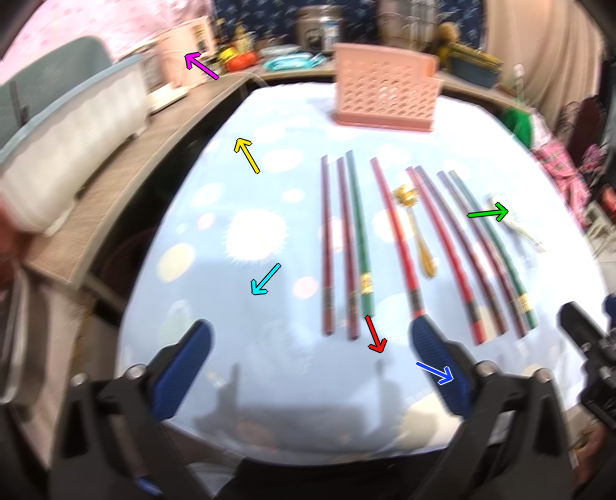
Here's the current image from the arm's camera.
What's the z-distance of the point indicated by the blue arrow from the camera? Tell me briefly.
Roughly 0.069m from the viewpoint.
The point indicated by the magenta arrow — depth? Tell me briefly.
I'd estimate 0.499m.
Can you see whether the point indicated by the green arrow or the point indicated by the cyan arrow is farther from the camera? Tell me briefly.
Farther: the point indicated by the green arrow
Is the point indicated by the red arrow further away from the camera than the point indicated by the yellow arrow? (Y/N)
N
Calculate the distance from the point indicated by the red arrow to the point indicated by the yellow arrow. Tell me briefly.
~0.369m
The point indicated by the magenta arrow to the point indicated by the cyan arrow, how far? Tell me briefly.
It comes to 0.774m.
